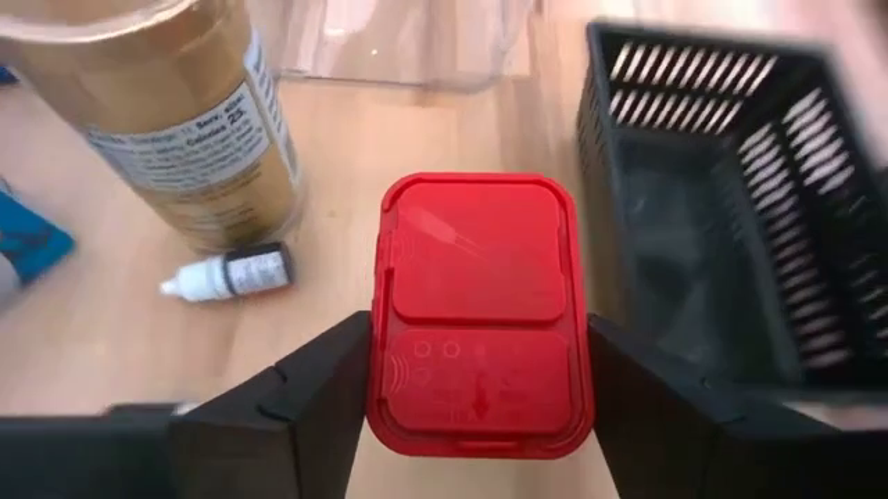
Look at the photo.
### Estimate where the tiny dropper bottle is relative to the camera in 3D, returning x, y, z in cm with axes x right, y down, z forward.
(-8.1, 0.7, 17.2)

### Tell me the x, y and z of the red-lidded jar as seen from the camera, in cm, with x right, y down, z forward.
(0.8, 1.4, 9.6)

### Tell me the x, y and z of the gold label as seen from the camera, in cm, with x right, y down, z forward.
(-6.7, -3.3, 11.7)

